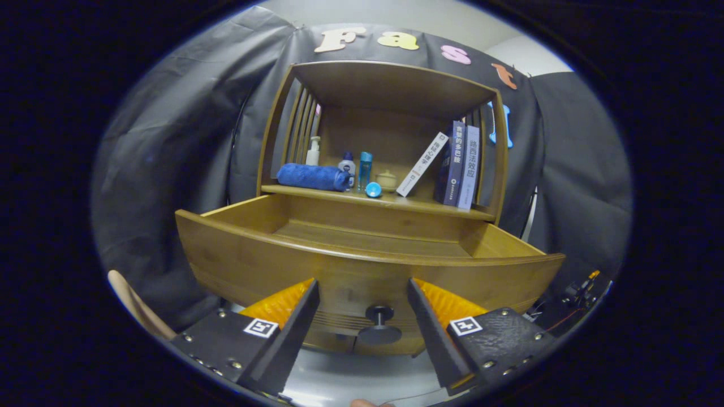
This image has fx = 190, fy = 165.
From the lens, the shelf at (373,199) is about thirty-seven centimetres away.
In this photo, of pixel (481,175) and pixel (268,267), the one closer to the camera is pixel (268,267).
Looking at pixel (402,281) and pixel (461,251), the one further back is pixel (461,251).
